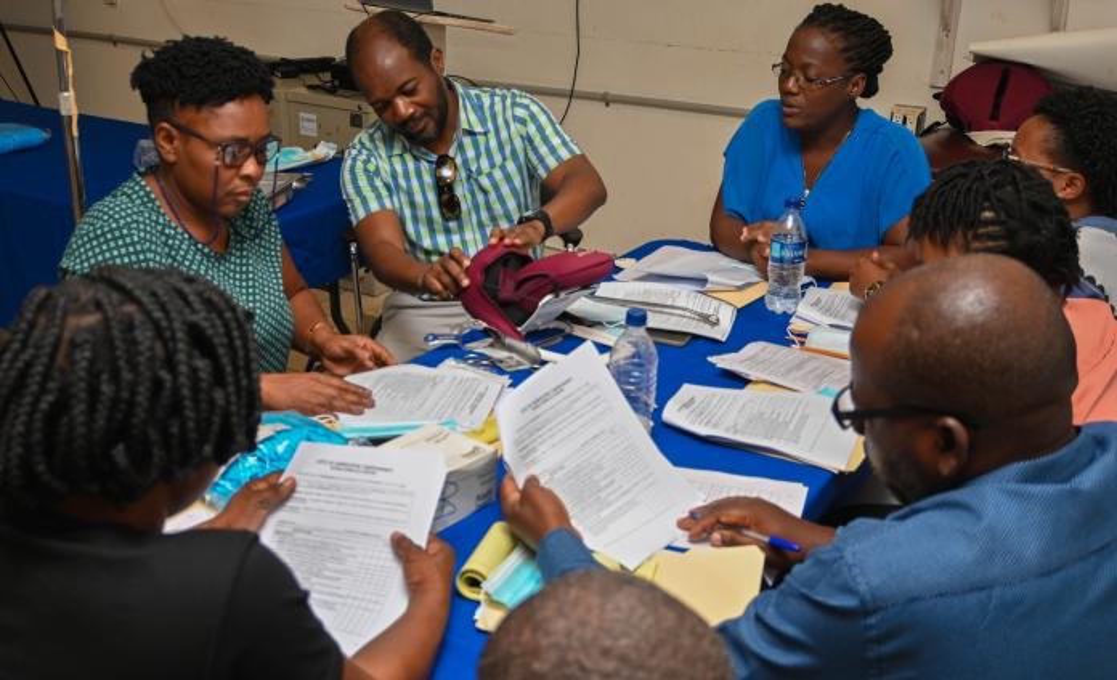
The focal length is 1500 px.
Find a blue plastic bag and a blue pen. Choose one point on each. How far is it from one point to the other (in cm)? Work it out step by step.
Blue plastic bag: at (268, 454), depth ≈ 187.2 cm
Blue pen: at (759, 536), depth ≈ 180.4 cm
Gap across the image ≈ 61.1 cm
Depth gap = 187.2 − 180.4 = 6.8 cm
Distance = √(gap across the image² + depth gap²) = √(61.1² + 6.8²) = 61.5 cm
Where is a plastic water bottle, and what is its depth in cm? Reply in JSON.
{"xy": [636, 364], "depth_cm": 216.8}
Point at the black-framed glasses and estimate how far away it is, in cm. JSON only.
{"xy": [861, 416], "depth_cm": 160.8}
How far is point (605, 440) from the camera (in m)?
1.896
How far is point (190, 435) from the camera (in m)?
1.411
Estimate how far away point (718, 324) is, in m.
2.464
